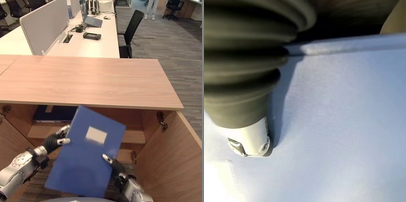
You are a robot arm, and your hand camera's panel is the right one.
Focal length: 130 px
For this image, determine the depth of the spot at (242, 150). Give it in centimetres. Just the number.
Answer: 9.9
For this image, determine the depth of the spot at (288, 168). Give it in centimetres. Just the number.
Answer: 12.7
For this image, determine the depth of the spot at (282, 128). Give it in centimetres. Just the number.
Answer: 11.0
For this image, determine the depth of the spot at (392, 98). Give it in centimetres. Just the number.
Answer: 9.8
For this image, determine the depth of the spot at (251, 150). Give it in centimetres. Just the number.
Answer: 10.0
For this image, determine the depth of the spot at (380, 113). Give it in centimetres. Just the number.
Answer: 10.2
